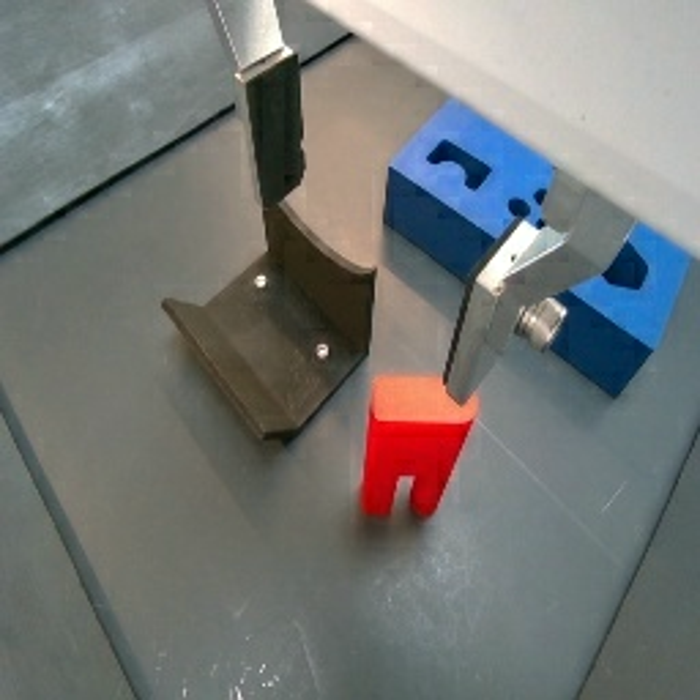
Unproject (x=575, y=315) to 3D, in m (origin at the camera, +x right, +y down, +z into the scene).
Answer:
(0.176, -0.019, 0.318)

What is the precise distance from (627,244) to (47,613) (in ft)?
1.44

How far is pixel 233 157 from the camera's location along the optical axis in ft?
1.49

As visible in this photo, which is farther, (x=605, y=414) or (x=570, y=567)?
(x=605, y=414)

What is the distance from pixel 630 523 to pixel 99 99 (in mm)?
536

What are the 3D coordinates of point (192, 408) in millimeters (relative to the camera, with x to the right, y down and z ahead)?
(-113, 33, 323)

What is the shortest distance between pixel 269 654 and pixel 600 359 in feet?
0.92

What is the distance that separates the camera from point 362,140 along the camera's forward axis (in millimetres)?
468

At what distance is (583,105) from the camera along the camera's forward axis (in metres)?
0.06

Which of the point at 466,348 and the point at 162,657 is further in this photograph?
the point at 162,657

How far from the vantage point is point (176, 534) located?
0.924 feet

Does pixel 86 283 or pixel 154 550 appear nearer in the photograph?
pixel 154 550

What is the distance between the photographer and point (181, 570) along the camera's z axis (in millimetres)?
272

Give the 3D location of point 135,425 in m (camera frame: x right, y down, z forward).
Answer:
(-0.154, 0.042, 0.316)

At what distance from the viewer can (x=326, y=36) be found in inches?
21.60

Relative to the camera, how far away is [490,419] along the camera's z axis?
322 millimetres

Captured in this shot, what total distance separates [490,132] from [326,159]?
166 mm

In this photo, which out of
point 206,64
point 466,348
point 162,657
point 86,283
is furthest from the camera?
point 206,64

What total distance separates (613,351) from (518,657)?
176mm

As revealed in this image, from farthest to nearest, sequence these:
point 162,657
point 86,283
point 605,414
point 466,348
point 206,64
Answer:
point 206,64 → point 86,283 → point 605,414 → point 162,657 → point 466,348

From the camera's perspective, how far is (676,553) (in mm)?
260

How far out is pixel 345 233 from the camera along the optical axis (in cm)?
40.5

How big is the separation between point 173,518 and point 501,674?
0.22 meters
